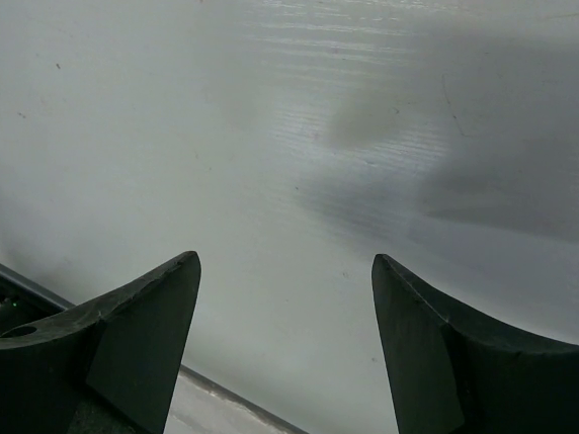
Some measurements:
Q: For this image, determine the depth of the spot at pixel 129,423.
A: 0.092 metres
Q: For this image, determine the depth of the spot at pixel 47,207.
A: 0.340 metres
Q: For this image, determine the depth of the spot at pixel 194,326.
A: 0.321 metres
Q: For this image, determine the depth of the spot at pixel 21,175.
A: 0.330 metres
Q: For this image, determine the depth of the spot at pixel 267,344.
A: 0.278 metres
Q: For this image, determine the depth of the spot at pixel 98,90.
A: 0.218 metres
